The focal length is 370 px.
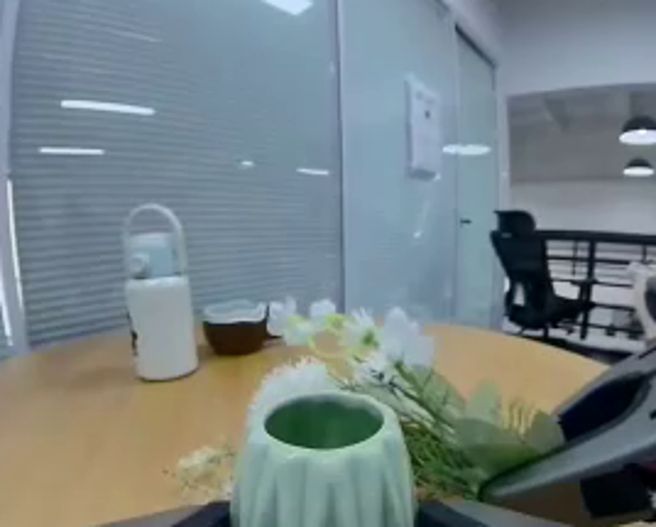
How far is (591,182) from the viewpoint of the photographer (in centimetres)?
351.0

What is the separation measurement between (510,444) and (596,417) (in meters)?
0.054

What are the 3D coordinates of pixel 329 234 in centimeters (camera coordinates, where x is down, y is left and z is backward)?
(-11.0, -0.5, -137.5)

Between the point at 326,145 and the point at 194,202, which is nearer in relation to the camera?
the point at 194,202

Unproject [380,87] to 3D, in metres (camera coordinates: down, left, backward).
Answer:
(-0.784, -0.233, -1.595)

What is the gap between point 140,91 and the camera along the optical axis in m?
0.843

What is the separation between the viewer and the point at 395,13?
1.682 metres

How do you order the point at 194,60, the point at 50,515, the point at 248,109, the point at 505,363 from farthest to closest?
the point at 248,109 → the point at 194,60 → the point at 505,363 → the point at 50,515

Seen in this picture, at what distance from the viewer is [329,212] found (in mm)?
1377

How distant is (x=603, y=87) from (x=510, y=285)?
1.730 m

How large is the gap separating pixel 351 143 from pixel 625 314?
2703mm

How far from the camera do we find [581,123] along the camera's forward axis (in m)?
3.504

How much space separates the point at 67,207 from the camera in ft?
2.384

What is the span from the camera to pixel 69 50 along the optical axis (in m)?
0.705

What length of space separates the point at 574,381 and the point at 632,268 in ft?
7.220

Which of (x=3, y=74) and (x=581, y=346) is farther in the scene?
(x=581, y=346)

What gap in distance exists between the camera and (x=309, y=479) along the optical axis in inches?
2.70

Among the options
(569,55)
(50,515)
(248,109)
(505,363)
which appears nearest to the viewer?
(50,515)

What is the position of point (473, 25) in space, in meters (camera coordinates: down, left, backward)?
(-1.702, -1.021, -2.380)

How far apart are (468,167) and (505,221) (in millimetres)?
435

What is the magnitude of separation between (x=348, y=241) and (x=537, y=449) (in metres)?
1.318

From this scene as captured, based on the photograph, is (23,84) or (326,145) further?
(326,145)

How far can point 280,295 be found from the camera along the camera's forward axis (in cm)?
120.6
